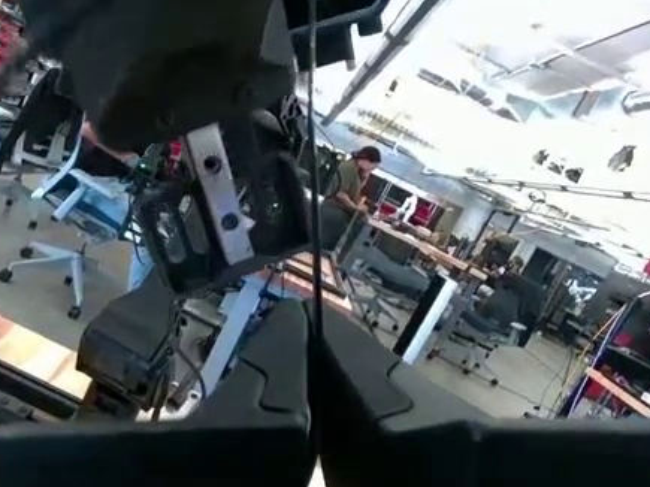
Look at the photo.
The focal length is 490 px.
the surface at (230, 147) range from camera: 0.16 meters
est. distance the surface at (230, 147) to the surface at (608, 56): 4.56 meters
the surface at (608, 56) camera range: 3.93 meters
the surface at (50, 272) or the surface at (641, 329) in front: the surface at (50, 272)
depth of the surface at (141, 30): 0.11 meters
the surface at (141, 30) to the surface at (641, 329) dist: 4.16 meters
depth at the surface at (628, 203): 4.67 meters
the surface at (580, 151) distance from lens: 4.80 meters
